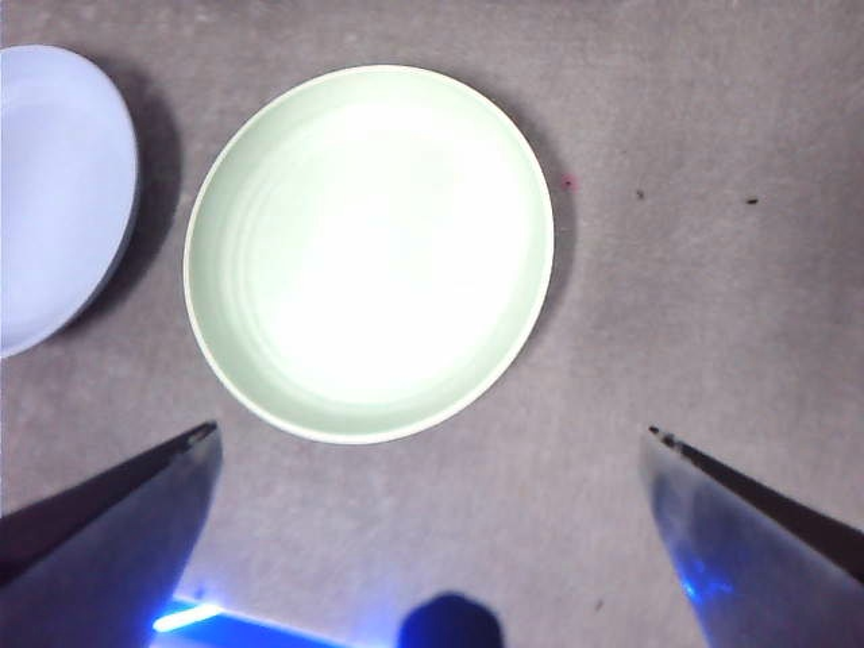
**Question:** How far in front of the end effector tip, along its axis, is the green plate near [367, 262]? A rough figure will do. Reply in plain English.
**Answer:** About 21cm along the axis.

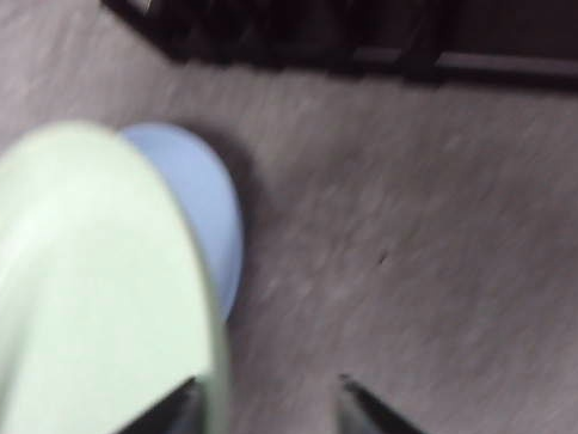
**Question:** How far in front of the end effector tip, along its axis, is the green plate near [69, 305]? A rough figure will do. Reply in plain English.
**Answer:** About 6cm along the axis.

